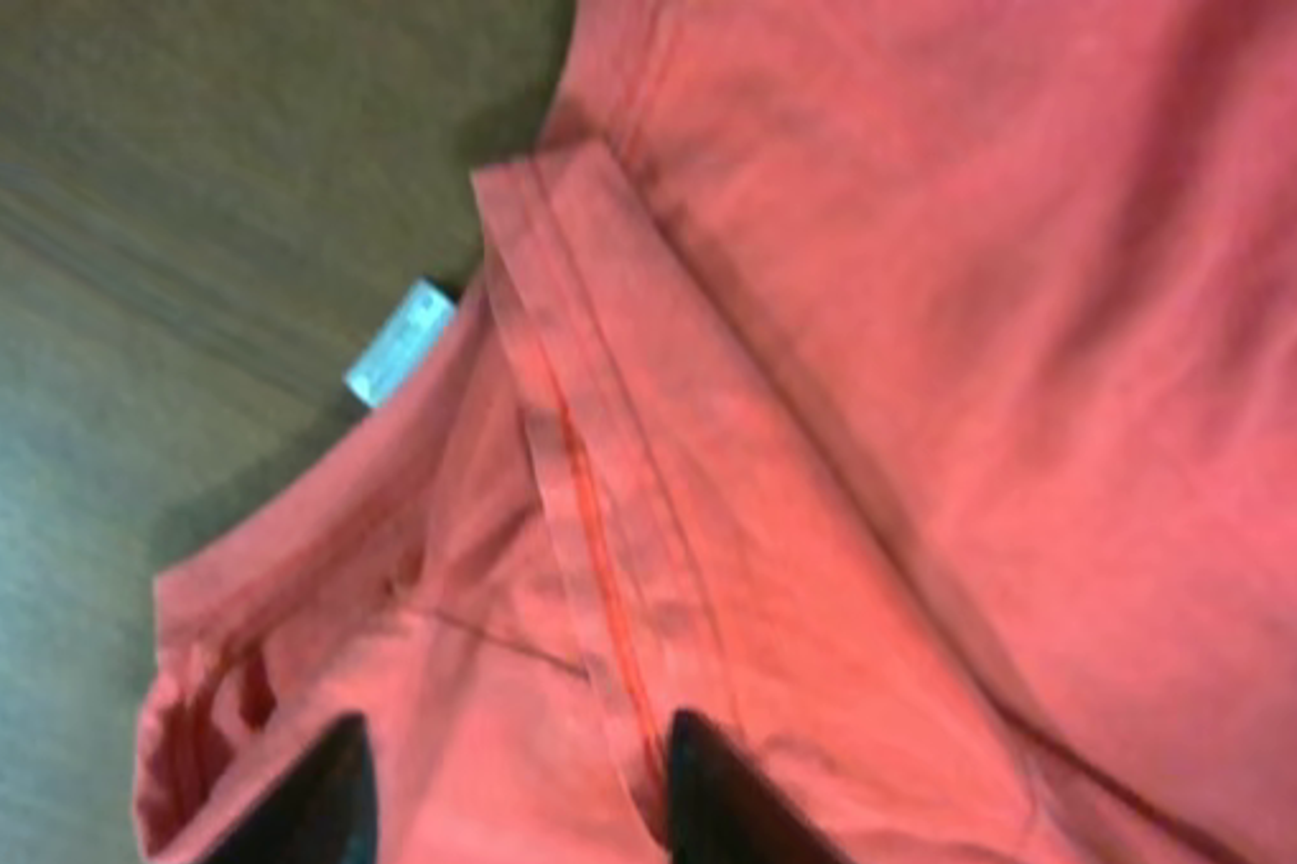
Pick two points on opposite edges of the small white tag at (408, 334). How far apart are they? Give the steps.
True size ~ 3.5 cm
Opposite edges: (360, 399), (441, 291)
Size in the image = sqrt((441 - 360)**2 + (399 - 291)**2) = 135 px
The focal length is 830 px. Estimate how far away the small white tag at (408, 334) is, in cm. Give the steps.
Depth = focal length * true size / size in the image = 830 * 3.5 / 135 = 21.5 cm
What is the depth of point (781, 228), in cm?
21.6
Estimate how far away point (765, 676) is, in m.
0.231
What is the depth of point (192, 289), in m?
0.210
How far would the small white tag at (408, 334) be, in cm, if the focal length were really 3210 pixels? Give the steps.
Depth = focal length * true size / size in the image = 3210 * 3.5 / 135 = 83.2 cm
